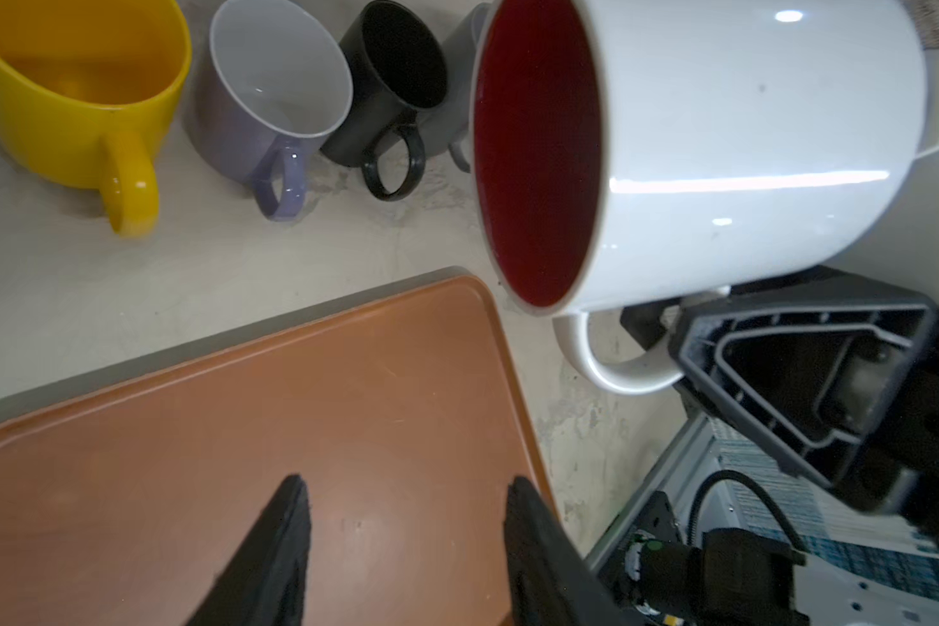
Prompt: If an editor dragged the two together until they overlapped, respecting occlusion by depth, which of the black mug @ (397, 64) or the yellow mug @ (73, 23) would get covered?
Response: The black mug.

Prompt: If a depth cutoff kept only the closer of the yellow mug @ (73, 23) and the black mug @ (397, 64), would the yellow mug @ (73, 23) be kept?
Response: Yes.

Prompt: A horizontal scan of the image sees the black mug @ (397, 64) before the yellow mug @ (73, 23). At which edge, right or left, does the scan finish?
Response: Left.

Prompt: Would someone who claims the yellow mug @ (73, 23) lies right of the image centre be mistaken?
Response: Yes.

